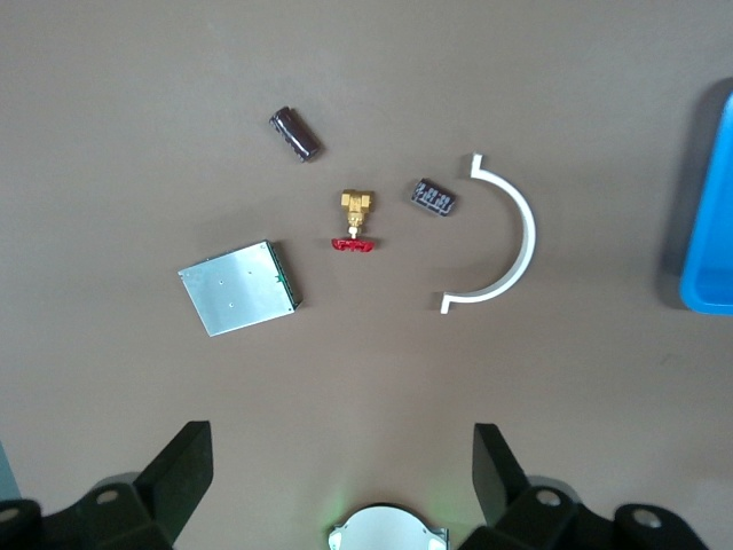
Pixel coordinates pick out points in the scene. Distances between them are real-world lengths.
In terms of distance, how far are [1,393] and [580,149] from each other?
3.035 feet

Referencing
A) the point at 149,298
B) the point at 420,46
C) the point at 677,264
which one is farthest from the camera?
the point at 149,298

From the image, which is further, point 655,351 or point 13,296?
point 13,296

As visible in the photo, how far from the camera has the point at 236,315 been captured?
22.94 inches

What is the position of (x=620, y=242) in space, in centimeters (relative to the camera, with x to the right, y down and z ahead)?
(30.3, -4.5, 53.4)

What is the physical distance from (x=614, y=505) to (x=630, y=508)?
2.259ft

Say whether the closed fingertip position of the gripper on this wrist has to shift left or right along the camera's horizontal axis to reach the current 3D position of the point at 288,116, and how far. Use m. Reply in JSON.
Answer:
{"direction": "left", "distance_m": 0.085}

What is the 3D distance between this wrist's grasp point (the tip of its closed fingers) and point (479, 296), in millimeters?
417

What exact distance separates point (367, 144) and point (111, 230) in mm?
370

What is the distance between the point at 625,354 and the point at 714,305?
0.376ft

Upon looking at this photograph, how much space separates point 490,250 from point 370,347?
20.8 centimetres

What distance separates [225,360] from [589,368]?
50.8 centimetres

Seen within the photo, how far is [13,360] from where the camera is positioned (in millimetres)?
689

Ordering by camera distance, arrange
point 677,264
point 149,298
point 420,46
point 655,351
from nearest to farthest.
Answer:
point 420,46
point 677,264
point 655,351
point 149,298

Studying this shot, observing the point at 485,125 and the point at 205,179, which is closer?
the point at 485,125

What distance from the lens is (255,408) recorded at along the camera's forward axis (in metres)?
0.668

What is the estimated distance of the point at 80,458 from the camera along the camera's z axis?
2.420 feet

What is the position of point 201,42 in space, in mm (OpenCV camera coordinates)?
(-199, -278, 517)

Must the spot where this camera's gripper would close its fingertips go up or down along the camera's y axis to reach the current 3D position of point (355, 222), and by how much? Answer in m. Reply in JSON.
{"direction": "up", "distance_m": 0.131}

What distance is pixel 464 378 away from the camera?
24.18 inches

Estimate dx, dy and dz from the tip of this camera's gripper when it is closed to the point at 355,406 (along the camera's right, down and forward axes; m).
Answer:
(-0.011, 0.122, 0.483)

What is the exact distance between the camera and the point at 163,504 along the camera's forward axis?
118 millimetres

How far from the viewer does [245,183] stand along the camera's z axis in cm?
56.4

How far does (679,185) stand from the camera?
19.97 inches

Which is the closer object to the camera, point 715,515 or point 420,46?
point 420,46

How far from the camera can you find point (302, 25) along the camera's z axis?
1.640 ft

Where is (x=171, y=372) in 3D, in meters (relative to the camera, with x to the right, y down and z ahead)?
(-0.300, 0.140, 0.665)
